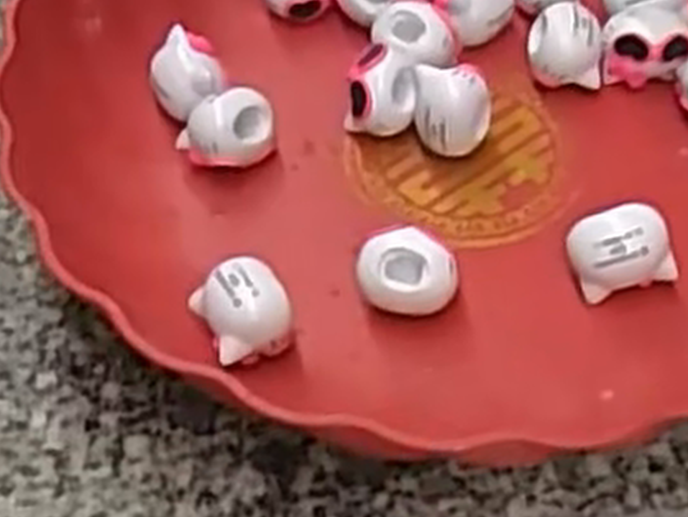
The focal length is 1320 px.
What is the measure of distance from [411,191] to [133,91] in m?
0.087

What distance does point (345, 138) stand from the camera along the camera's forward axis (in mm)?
386

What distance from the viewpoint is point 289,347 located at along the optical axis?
33.6cm

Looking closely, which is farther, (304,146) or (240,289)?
(304,146)

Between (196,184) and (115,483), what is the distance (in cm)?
9.6

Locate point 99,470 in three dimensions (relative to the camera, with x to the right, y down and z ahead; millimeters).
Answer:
(-59, 51, 325)

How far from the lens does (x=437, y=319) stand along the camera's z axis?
0.344m

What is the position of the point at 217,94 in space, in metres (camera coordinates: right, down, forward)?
(-0.036, -0.047, 0.374)

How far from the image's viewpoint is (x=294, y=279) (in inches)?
13.98

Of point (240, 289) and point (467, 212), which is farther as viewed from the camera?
point (467, 212)

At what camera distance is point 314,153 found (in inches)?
15.13

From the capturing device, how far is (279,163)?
1.253 feet

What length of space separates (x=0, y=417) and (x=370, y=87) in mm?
134

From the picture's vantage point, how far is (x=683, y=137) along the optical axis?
380 mm

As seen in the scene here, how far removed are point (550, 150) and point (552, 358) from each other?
7.4 cm

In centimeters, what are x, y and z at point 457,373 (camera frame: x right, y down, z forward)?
(2.9, 2.9, 33.6)

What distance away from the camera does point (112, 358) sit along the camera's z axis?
34.5 cm

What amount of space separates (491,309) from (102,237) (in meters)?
0.107

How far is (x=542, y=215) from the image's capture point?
1.208 feet

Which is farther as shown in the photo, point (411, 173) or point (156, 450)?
point (411, 173)

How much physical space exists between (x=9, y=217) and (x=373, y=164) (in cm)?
10.5
